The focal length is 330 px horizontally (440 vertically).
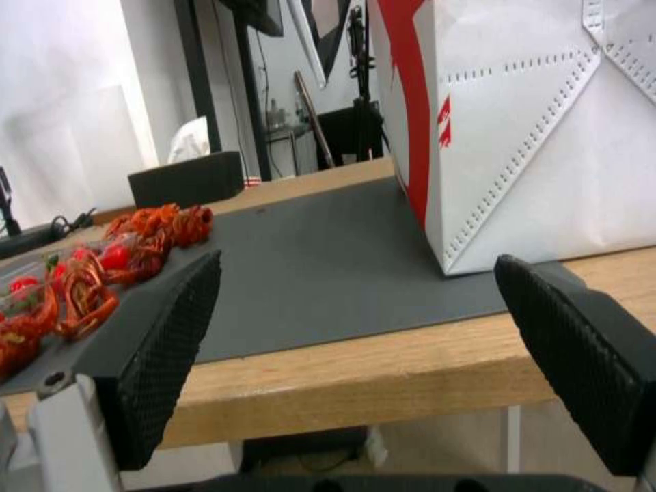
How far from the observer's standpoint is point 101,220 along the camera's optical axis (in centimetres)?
84.1

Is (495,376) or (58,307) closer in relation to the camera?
(495,376)

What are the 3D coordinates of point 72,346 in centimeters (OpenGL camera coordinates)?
(-20.5, -5.8, -26.5)

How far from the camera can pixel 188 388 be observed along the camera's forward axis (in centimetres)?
19.4

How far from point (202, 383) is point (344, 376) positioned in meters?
0.09

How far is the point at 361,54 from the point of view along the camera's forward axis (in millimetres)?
2031

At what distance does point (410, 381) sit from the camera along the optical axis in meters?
0.17

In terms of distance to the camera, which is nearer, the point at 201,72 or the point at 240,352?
the point at 240,352

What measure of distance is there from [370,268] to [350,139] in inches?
100.72

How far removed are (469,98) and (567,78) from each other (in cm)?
5.9

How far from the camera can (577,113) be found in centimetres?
20.2

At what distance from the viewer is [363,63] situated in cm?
200.7

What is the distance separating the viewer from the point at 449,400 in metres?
0.17

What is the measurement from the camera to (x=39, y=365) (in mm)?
248

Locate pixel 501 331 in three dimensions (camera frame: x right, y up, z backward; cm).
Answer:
(9.3, -3.3, -17.6)

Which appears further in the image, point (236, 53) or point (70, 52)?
point (236, 53)

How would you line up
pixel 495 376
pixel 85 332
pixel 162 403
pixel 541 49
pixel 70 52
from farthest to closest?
pixel 70 52 → pixel 85 332 → pixel 541 49 → pixel 495 376 → pixel 162 403

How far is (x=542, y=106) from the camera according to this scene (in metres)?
0.20

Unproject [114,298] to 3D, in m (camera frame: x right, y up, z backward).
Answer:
(-0.197, -0.035, -0.305)

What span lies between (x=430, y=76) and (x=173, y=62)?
97.7 centimetres

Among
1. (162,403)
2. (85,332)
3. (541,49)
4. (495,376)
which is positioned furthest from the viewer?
(85,332)

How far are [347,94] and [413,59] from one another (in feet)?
8.65

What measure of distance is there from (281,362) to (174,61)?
99.8cm
